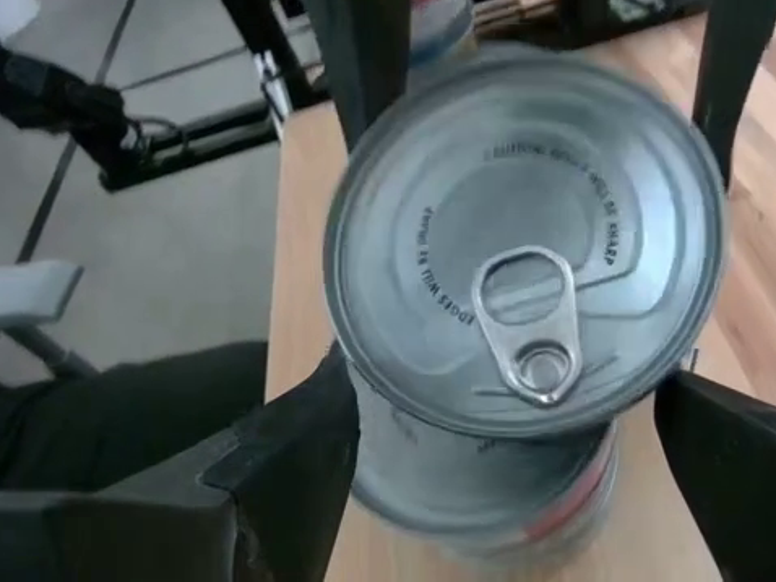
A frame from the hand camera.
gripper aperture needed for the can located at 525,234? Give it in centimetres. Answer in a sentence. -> To grasp the can located at 525,234, the gripper must open about 7.2cm.
